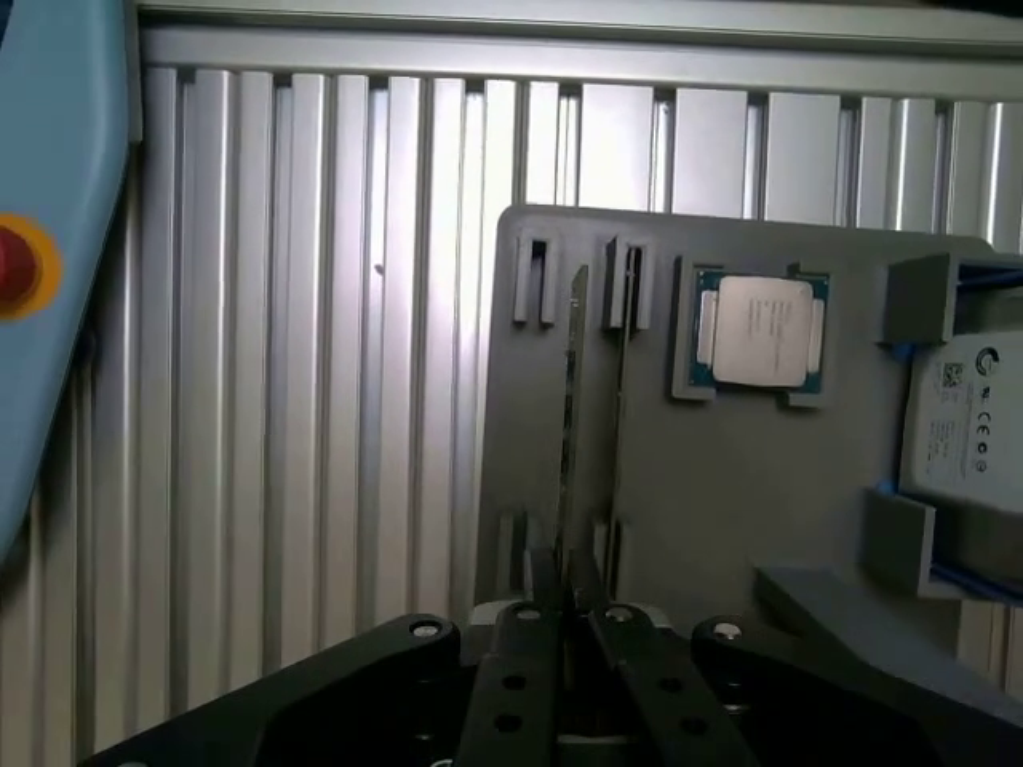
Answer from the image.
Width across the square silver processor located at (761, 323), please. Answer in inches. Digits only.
1.9
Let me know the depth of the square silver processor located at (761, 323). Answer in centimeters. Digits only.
24.5
